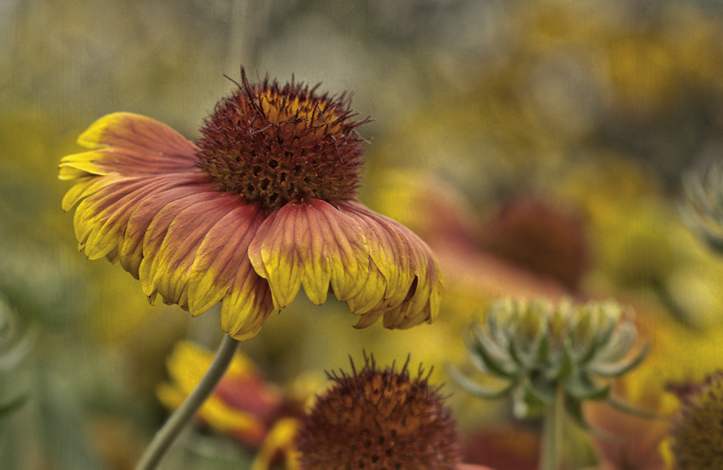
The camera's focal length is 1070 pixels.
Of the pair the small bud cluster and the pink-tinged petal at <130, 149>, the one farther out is the small bud cluster.
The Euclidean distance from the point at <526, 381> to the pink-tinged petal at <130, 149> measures 3.3 inches.
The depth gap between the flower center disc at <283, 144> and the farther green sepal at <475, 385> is 1.6 inches.
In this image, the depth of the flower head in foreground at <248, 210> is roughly 6.3 inches.
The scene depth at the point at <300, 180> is 6.5 inches.
